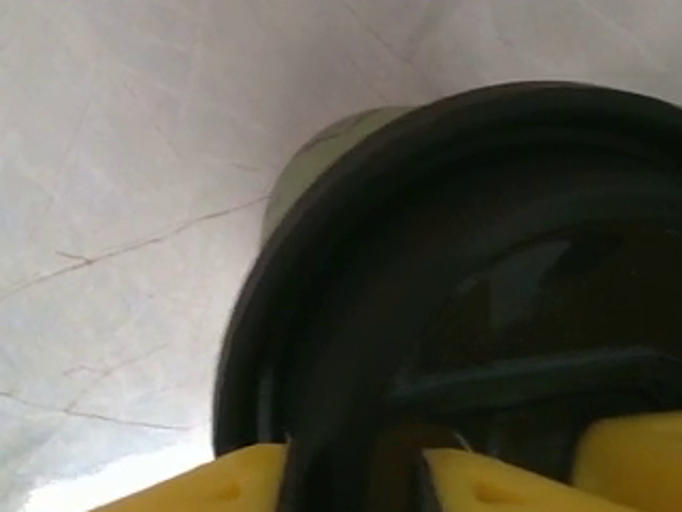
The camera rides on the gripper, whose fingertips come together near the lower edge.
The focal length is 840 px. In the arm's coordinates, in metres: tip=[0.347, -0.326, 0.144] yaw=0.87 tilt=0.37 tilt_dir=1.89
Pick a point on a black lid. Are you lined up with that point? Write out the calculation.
Black lid: pixel (538, 235)
Going straight down, the gripper lands at: (361, 491)
Gap right in the picture ~ 0.021 m
Gap up in the picture ~ 0.027 m
Picture right, in the arm's axes = (cos(yaw), sin(yaw)) = (cos(0.87), sin(0.87)) = (0.645, 0.764)
Picture up, in the arm's axes = (-sin(yaw), cos(yaw)) = (-0.764, 0.645)
Move = gap right * picture right + gap up * picture up = 0.021 * (0.645, 0.764) + 0.027 * (-0.764, 0.645) = (-0.007, 0.033) m
Goal = tip + move = (0.347, -0.326) + (-0.007, 0.033) = (0.340, -0.293) m
Distance to move = sqrt((-0.007)**2 + 0.033**2) = 0.034 m
Lined up (within 0.02 m)? 0.034 >= 0.02, so no
